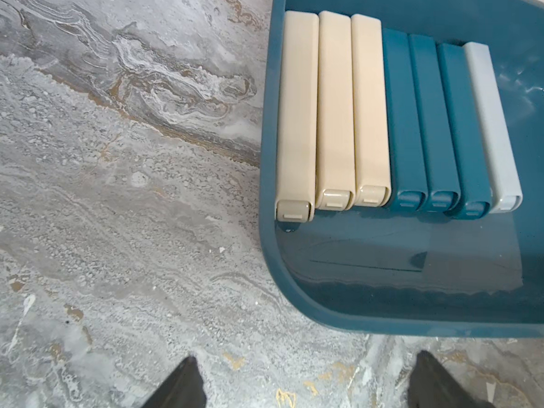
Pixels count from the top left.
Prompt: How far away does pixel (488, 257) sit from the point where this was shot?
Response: 247 mm

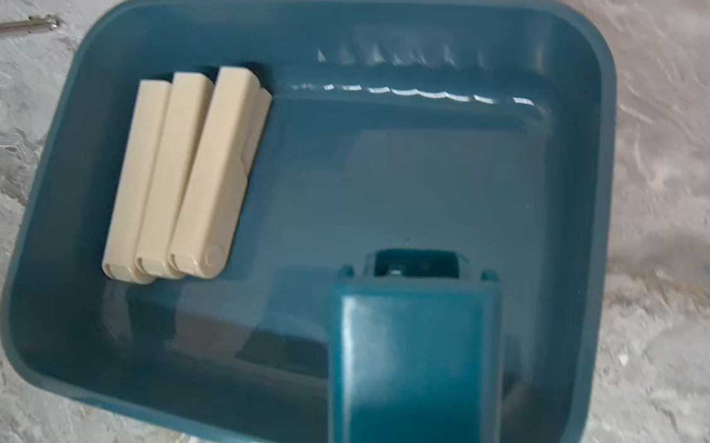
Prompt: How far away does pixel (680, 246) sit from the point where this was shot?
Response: 234 mm

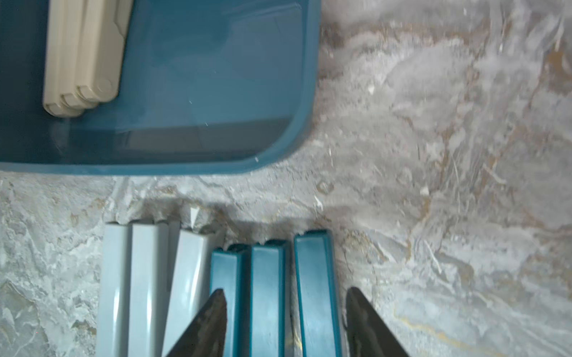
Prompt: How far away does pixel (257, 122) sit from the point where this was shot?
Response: 222 mm

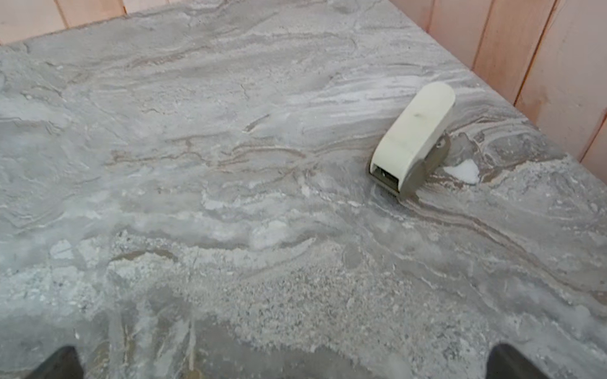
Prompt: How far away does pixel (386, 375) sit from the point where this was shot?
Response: 210 mm

